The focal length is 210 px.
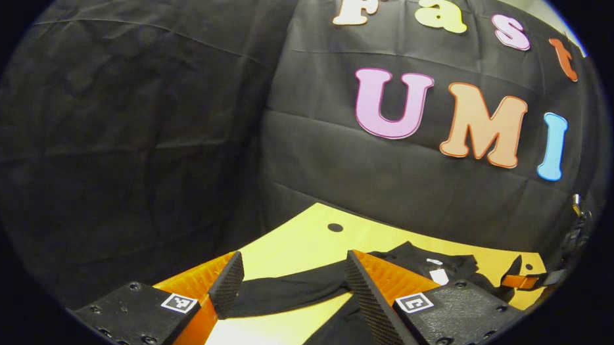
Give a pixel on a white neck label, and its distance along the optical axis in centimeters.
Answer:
[439, 275], 36.7 centimeters

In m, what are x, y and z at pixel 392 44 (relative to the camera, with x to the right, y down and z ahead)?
(0.345, -0.557, 0.616)

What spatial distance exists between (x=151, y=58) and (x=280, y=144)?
2.204 feet

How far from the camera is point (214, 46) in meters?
0.510

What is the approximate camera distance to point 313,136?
847 mm

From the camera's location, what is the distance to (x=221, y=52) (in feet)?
1.807

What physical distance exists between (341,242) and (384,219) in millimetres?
291

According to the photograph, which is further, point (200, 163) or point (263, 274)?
point (200, 163)

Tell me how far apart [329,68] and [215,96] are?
0.487 meters

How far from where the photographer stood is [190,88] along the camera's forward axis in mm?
503

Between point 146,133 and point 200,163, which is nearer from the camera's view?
point 146,133

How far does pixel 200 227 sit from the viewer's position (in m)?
0.697

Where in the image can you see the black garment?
[415, 257]

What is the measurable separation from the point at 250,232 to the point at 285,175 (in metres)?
0.421

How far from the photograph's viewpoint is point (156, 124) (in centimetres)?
43.3

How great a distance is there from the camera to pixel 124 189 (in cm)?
38.1

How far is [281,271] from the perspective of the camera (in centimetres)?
40.0

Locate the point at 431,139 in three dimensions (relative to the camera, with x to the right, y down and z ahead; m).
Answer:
(0.435, -0.119, 0.622)

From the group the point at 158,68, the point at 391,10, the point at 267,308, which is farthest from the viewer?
the point at 391,10
